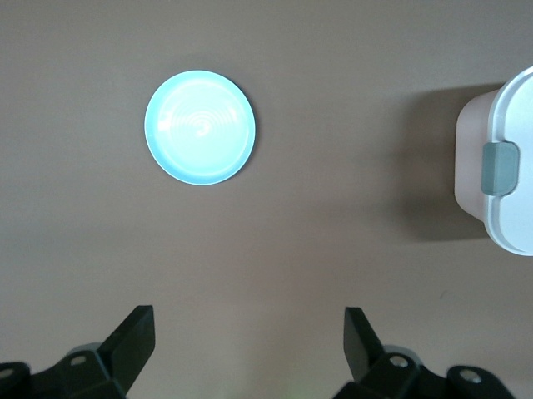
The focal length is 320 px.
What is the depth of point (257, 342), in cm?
63.2
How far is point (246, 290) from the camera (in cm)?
60.9
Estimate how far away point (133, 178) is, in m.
0.573
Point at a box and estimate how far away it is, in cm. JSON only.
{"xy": [511, 165], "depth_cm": 38.6}
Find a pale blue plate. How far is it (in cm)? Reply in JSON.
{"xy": [199, 126], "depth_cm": 54.0}
